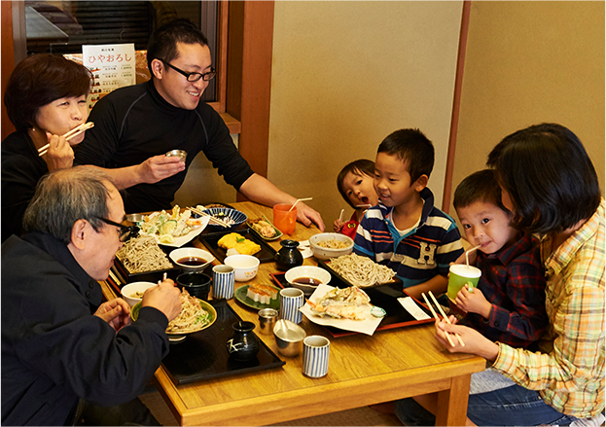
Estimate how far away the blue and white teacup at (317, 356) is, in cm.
143.2
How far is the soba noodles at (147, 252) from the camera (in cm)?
198.9
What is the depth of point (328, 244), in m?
2.221
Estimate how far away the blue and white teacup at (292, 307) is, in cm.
168.8
